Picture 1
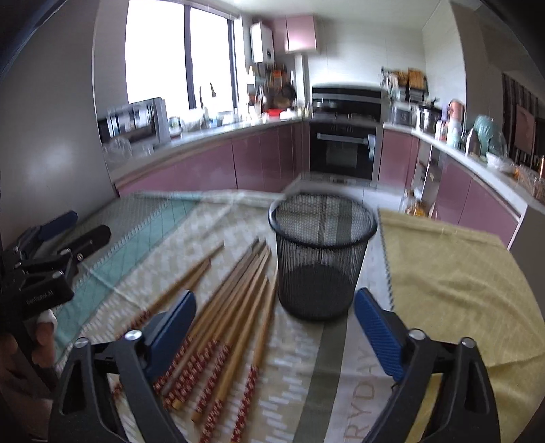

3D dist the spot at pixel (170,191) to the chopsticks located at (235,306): 0.739 meters
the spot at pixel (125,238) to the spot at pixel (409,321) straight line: 0.460 meters
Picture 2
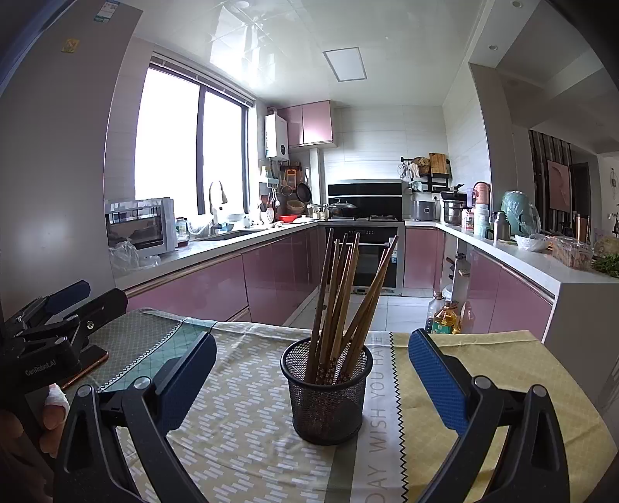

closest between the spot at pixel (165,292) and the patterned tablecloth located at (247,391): the patterned tablecloth located at (247,391)
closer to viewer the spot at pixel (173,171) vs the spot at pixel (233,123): the spot at pixel (173,171)
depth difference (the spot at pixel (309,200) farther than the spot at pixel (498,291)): 2.135 meters
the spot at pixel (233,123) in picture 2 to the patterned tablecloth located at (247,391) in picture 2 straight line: 2.512 meters
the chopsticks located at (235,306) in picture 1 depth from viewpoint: 0.207 meters
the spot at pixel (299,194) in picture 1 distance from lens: 0.201 meters
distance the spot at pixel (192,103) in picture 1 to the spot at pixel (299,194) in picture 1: 1.833 meters
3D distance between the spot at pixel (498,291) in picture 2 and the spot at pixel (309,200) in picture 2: 2.467 meters
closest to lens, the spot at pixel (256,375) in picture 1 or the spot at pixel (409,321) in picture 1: the spot at pixel (256,375) in picture 1
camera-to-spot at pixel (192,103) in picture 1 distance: 1.461 meters
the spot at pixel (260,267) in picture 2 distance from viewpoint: 1.425 meters
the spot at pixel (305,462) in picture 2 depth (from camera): 0.180 meters
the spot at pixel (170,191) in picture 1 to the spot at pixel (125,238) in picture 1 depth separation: 0.453 meters
